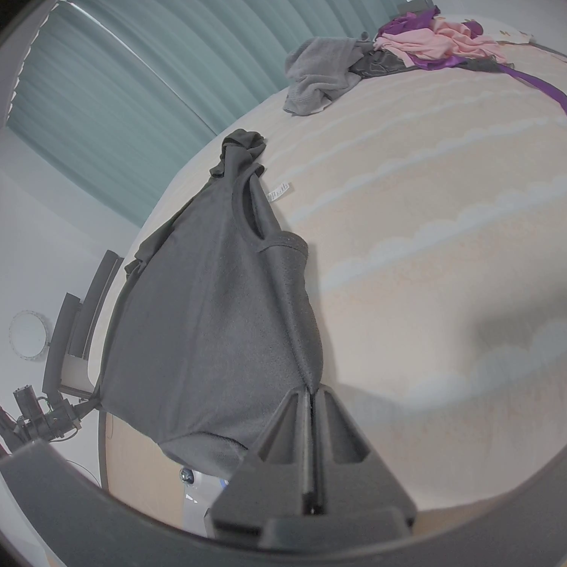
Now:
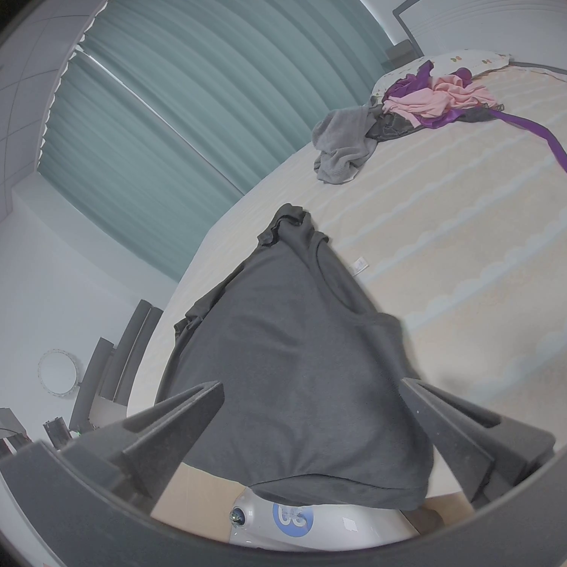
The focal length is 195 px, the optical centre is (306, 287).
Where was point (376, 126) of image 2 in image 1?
[363, 62]
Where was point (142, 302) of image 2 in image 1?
[108, 252]
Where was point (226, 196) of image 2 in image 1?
[199, 138]
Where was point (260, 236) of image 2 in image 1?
[212, 170]
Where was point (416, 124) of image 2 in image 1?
[409, 64]
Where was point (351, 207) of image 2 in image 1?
[311, 135]
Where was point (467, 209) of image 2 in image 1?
[449, 140]
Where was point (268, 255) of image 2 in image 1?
[214, 191]
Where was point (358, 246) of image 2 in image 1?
[305, 175]
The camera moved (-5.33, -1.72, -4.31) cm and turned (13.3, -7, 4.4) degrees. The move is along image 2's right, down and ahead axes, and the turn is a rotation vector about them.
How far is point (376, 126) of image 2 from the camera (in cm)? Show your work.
In image 1: (363, 62)
Lens distortion: too large to triangulate
Depth by eye ≈ 39.1 cm
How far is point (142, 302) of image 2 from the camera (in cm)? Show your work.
In image 1: (108, 252)
Lens distortion: too large to triangulate
Depth by eye ≈ 192.7 cm
